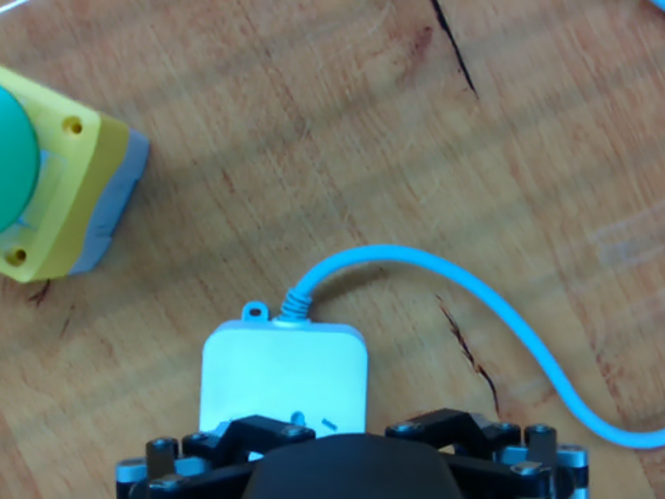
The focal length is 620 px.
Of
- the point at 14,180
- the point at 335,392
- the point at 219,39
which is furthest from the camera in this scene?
the point at 219,39

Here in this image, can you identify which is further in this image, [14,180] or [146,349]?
[146,349]

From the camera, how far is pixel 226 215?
1.009ft

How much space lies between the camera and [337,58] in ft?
1.004

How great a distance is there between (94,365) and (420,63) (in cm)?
21.6

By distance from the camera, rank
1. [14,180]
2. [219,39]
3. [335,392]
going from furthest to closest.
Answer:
[219,39], [335,392], [14,180]

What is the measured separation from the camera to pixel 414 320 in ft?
1.014

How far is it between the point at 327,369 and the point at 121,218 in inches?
4.89

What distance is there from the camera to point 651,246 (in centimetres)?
30.9

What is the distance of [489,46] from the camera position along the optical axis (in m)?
0.306

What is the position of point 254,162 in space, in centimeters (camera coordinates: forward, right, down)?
(30.7, -3.8, -4.2)

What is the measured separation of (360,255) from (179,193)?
94 millimetres

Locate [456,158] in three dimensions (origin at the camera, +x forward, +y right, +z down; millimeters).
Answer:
(307, 61, -45)

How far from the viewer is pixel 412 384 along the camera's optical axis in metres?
0.310

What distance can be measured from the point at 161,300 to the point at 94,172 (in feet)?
0.267

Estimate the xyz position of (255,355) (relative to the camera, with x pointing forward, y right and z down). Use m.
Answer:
(0.279, -0.034, 0.047)

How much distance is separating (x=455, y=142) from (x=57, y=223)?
182 mm

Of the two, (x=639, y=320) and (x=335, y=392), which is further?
(x=639, y=320)

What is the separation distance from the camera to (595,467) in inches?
12.24

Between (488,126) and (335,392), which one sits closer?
(335,392)

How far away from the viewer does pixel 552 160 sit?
0.308 metres

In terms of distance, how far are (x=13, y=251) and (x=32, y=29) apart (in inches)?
4.86

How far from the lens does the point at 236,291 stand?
1.012ft
